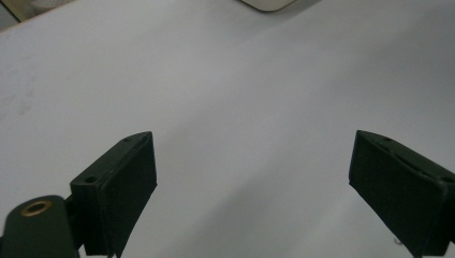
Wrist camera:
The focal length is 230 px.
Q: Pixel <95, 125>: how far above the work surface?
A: 0 inches.
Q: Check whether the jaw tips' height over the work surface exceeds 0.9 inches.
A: Yes.
